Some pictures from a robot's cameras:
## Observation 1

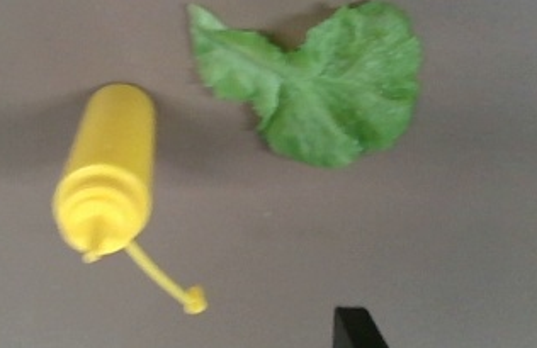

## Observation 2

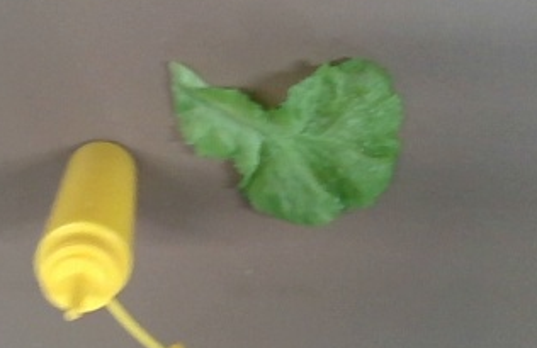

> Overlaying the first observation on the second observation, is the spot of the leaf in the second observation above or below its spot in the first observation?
below
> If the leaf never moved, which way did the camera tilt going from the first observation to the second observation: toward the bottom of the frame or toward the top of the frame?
toward the top of the frame
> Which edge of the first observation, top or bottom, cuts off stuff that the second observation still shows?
top
